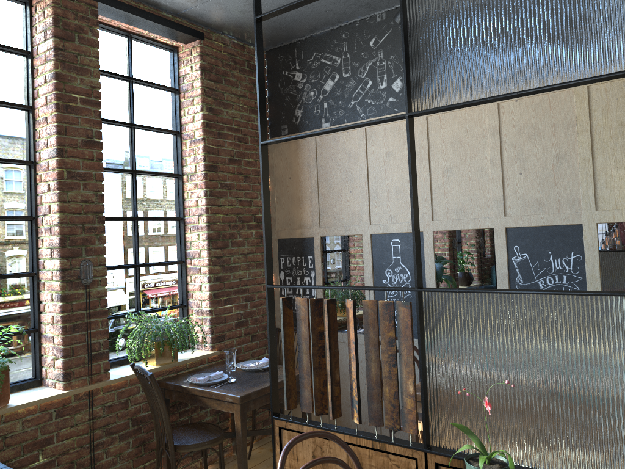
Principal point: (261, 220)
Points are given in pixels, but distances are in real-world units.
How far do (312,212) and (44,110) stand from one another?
2181 millimetres

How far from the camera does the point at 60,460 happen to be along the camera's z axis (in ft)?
10.0

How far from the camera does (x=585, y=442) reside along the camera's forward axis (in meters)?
1.70

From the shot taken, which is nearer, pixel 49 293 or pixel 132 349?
pixel 49 293

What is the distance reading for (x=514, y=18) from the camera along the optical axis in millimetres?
1838

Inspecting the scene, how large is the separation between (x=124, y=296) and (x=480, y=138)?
2673 millimetres

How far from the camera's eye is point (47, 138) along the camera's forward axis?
10.6 feet

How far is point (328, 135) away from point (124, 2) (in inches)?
71.4

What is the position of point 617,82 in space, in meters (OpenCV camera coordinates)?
(2.05, -0.80, 3.11)

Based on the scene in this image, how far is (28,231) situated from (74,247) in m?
0.33

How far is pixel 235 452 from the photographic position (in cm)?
411

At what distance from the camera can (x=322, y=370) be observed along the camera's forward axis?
2.32m

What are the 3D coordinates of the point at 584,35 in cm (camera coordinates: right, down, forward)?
(102, -59, 171)

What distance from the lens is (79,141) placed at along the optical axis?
329 cm

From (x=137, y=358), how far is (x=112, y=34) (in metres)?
2.29

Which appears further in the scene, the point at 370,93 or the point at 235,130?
the point at 235,130

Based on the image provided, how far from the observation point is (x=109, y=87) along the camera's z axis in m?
3.82

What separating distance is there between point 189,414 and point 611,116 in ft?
10.8

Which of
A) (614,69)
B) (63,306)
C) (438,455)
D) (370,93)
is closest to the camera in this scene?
(614,69)

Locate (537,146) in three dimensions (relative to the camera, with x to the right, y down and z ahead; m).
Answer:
(1.73, -0.47, 3.37)

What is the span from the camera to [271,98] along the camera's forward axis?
473 cm

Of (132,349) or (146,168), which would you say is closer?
(132,349)

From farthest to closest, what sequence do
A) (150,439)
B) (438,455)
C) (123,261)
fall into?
(123,261) > (150,439) > (438,455)
